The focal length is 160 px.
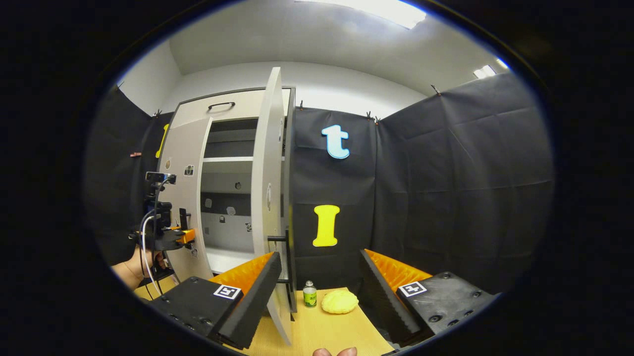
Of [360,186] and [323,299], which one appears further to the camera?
[360,186]

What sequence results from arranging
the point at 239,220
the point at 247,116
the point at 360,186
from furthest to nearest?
1. the point at 360,186
2. the point at 239,220
3. the point at 247,116

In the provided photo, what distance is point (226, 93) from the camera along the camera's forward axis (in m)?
0.450

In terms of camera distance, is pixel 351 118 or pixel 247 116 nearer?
pixel 247 116

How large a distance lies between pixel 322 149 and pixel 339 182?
0.233 meters

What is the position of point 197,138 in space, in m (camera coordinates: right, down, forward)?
(-0.347, -0.141, 0.347)

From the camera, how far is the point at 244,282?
0.082 metres

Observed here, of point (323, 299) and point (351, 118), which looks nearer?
point (323, 299)

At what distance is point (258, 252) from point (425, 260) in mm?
800

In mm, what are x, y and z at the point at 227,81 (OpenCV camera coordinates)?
(-954, -1204, 1154)

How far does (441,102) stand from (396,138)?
0.419 metres

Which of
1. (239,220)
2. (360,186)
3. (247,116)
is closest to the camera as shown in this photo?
(247,116)

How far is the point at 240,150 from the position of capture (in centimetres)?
68.7

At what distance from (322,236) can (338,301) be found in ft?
1.342

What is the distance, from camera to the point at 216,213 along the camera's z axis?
24.98 inches

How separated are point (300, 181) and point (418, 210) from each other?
643mm

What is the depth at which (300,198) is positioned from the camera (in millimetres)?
810

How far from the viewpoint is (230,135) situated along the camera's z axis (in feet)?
1.946

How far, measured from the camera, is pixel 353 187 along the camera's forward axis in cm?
88.2

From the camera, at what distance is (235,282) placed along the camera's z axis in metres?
0.079

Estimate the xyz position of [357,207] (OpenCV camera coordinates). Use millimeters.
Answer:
(220, 163, 868)

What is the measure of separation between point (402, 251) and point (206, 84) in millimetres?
2397

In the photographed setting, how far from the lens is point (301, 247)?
30.52 inches
